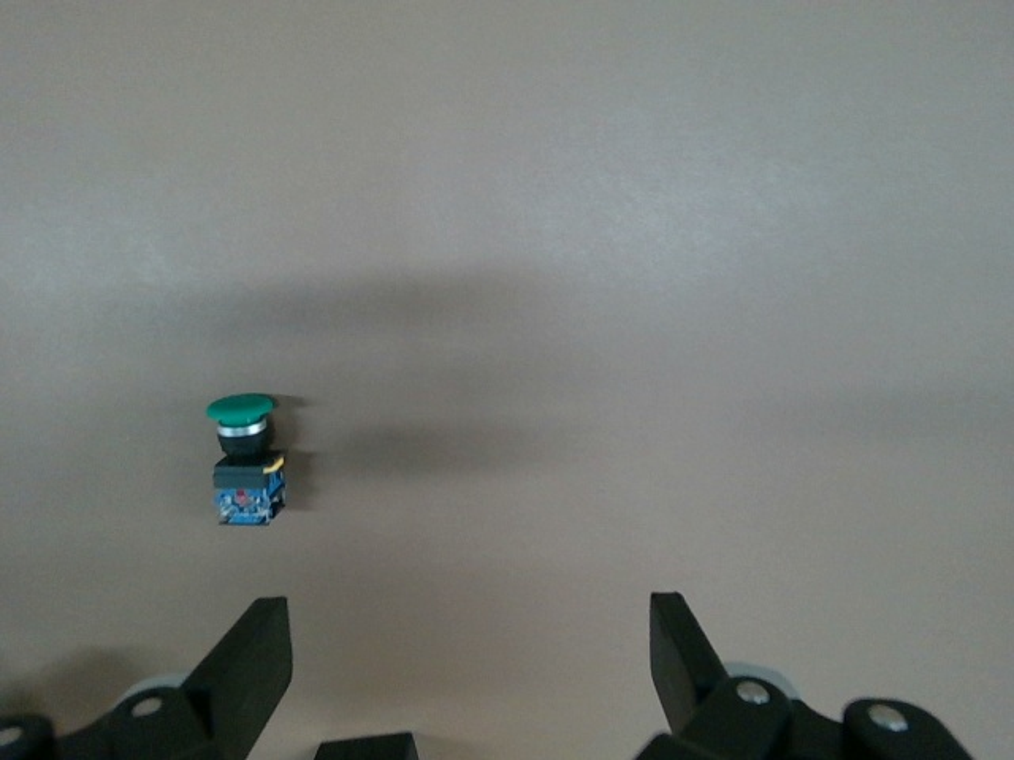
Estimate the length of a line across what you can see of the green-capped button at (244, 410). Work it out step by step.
Actual size ≈ 3.7 cm
Opposite edges: (206, 410), (270, 410)
Apparent size = 270 - 206 = 64 px
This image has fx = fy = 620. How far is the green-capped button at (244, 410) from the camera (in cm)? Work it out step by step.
Distance from the camera = focal length * actual size / apparent size = 620 * 3.7 / 64 = 35.8 cm
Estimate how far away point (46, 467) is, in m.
0.409
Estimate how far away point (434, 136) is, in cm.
35.7
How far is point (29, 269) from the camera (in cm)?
38.1
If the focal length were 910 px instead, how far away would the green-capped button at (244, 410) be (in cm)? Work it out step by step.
Distance from the camera = focal length * actual size / apparent size = 910 * 3.7 / 64 = 52.6 cm
